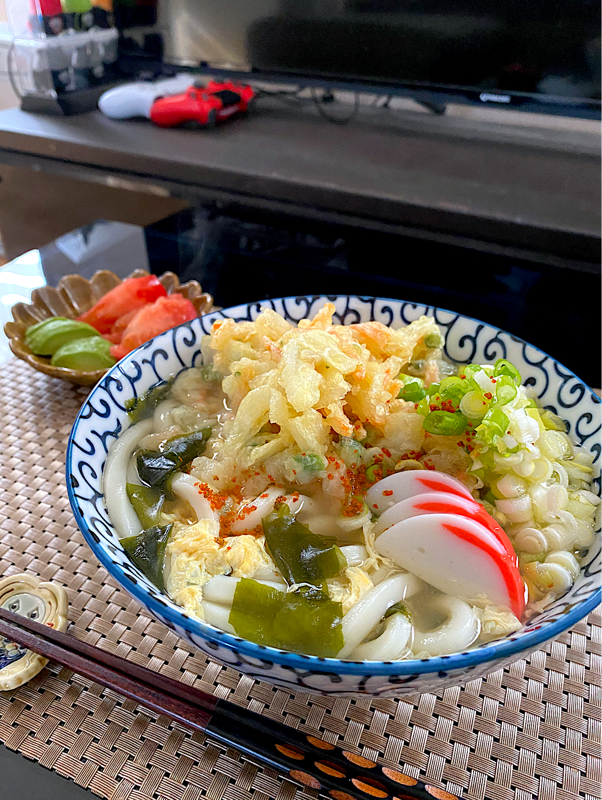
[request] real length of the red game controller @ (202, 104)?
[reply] 0.15 meters.
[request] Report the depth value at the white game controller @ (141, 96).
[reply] 1.29 meters.
